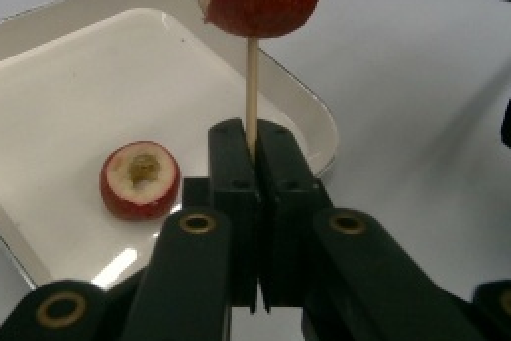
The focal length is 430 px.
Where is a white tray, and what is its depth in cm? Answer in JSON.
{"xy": [103, 70], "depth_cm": 21.7}
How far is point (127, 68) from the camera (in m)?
0.221
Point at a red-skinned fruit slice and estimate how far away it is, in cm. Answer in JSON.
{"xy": [139, 173], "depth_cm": 16.8}
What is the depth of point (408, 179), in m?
0.218
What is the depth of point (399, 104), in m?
0.250
